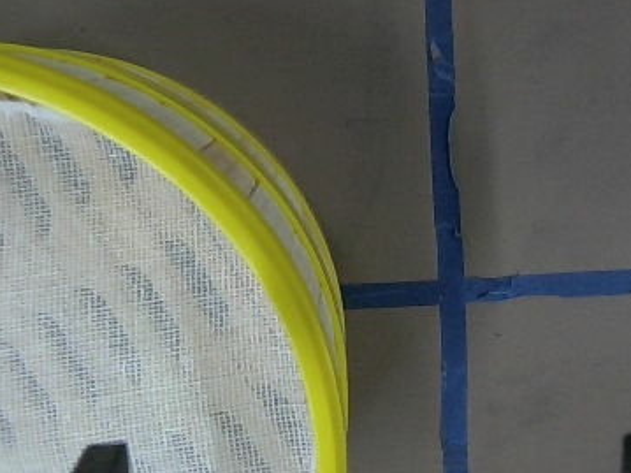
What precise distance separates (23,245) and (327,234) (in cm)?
12.5

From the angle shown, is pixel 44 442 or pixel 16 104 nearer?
pixel 16 104

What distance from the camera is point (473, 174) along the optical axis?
12.23 inches

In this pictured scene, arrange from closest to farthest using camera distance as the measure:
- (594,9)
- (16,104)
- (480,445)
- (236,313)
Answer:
(16,104) → (236,313) → (594,9) → (480,445)

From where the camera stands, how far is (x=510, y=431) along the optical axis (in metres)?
0.331

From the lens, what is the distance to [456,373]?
326mm

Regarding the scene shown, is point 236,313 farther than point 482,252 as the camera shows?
No

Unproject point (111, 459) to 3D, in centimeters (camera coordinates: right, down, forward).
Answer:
(-3.4, 3.7, 14.1)

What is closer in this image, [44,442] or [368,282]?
[44,442]

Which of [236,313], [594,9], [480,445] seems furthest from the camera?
[480,445]

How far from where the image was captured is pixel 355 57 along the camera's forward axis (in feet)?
0.992

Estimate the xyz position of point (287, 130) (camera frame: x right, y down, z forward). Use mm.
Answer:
(-11, -40, 308)

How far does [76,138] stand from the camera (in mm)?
214

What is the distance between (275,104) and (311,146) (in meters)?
0.021

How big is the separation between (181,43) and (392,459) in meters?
0.183

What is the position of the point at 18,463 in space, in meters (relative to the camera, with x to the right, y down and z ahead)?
(-0.086, 0.065, 0.242)

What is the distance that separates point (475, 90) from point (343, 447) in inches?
6.06

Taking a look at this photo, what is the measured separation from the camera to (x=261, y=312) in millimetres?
230

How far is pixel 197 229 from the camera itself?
22.3 centimetres

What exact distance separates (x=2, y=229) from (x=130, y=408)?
0.204 ft

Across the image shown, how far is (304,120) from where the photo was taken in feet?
1.008

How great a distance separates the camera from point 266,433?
23.5 centimetres
